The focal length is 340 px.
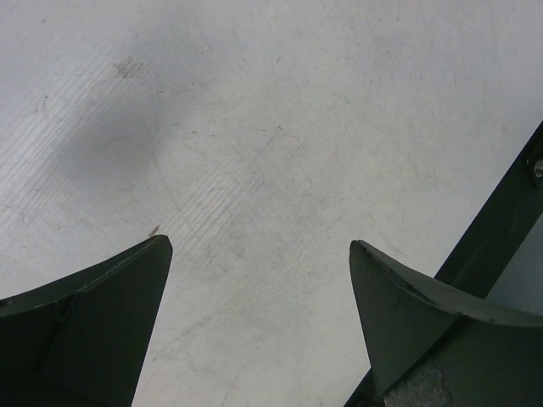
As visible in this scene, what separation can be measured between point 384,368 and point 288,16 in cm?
29.0

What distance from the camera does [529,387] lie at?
50 millimetres

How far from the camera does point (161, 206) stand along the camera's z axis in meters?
0.282

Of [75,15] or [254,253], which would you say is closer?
[75,15]

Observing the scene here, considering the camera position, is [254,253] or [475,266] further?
[475,266]

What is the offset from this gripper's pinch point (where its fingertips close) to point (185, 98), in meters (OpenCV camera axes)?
(-0.064, -0.106, 0.122)

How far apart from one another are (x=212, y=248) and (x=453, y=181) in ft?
1.079

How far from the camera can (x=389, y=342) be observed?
0.098m

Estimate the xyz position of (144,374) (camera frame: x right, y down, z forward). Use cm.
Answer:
(-11.6, 15.5, 30.8)

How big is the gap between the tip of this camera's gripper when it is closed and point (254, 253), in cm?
18.4

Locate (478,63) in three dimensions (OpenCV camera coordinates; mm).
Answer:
(258, -178, 407)

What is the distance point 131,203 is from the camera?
0.887 feet

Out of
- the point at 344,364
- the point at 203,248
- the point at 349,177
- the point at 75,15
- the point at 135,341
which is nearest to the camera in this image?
the point at 135,341

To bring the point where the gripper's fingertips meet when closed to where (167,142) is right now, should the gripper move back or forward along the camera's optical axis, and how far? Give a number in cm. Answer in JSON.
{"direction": "forward", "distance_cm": 12.3}

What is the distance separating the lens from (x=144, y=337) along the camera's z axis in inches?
4.81

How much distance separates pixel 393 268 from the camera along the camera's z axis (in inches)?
4.12

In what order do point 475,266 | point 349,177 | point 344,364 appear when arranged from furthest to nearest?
point 475,266 > point 344,364 > point 349,177

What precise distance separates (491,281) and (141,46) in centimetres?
58.7

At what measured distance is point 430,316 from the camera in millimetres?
73

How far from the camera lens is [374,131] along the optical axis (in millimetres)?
362

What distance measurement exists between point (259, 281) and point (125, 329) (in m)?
0.240

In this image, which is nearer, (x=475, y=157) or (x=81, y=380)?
(x=81, y=380)

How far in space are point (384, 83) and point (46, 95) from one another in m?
0.309

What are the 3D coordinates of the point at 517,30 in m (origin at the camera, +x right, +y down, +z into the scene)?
(0.319, -0.228, 0.424)

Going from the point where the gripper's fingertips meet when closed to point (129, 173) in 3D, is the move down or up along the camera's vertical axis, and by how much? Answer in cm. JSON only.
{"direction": "up", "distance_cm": 4.4}

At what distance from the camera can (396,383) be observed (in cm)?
9.3

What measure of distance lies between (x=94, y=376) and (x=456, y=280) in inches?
20.42
